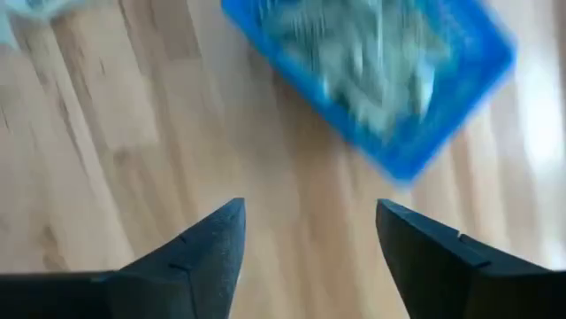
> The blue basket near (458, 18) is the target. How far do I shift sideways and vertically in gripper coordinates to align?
right 94 mm, then up 76 mm
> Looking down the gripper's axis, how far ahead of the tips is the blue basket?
97 mm
